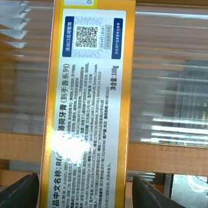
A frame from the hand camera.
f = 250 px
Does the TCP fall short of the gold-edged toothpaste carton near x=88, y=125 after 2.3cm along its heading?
no

